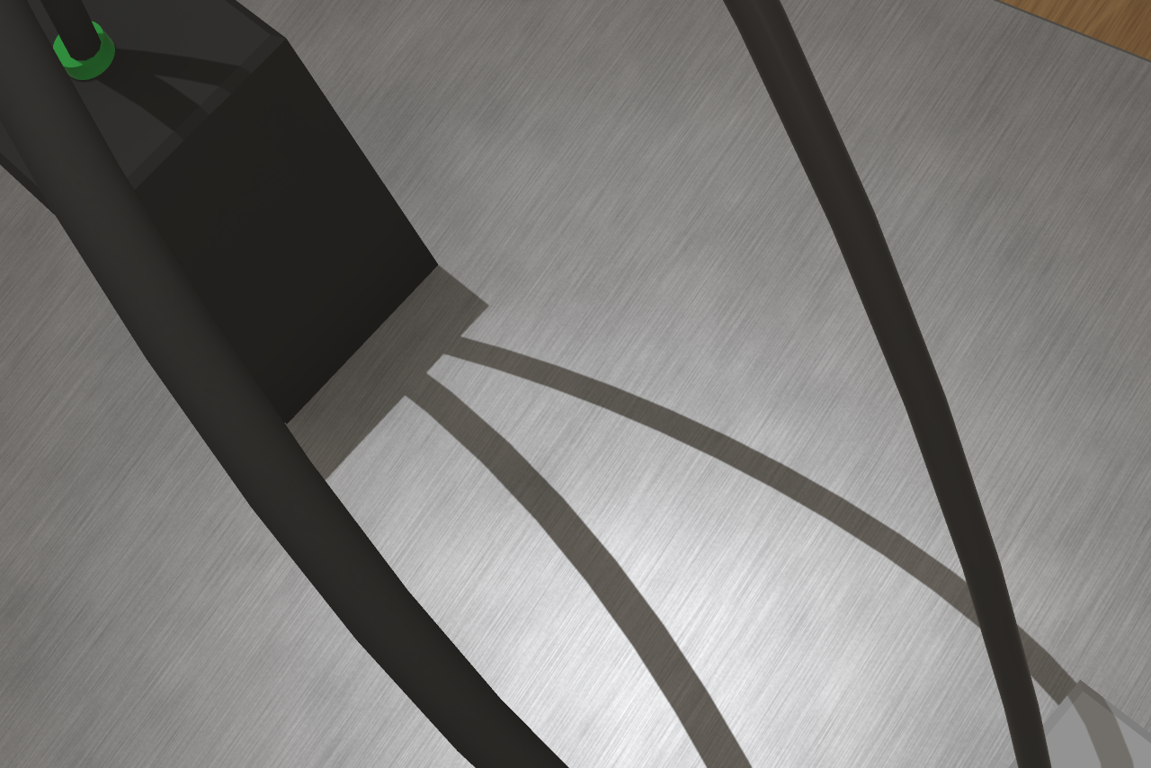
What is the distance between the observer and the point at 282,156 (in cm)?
35.0

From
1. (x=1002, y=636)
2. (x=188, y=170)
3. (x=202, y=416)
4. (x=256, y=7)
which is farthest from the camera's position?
(x=256, y=7)

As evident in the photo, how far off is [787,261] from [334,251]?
0.12 m

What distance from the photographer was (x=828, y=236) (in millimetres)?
406

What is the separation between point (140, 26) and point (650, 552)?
6.96 inches

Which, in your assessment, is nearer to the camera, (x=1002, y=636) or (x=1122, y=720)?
(x=1002, y=636)

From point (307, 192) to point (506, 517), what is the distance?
10.0 cm

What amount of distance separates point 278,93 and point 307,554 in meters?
0.20

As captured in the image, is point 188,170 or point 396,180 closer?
point 188,170

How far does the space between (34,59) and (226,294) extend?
0.23m

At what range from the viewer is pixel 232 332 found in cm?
37.5

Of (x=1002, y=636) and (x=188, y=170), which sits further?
(x=188, y=170)

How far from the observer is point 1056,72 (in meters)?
0.41

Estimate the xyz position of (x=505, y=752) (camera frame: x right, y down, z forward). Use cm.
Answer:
(-0.8, 4.2, 17.1)

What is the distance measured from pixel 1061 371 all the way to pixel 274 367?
20.4 centimetres

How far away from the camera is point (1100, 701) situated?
31.1 cm

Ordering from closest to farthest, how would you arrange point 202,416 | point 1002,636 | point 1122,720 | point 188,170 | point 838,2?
1. point 202,416
2. point 1002,636
3. point 1122,720
4. point 188,170
5. point 838,2

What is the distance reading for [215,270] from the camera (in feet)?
1.17

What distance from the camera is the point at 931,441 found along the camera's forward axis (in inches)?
7.61

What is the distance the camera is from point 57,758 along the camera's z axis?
0.40m

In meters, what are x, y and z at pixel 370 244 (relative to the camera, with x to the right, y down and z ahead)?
(-0.054, -0.037, 0.397)

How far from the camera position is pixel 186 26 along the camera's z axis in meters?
0.33

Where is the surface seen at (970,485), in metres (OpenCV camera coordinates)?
(0.053, 0.014, 0.200)
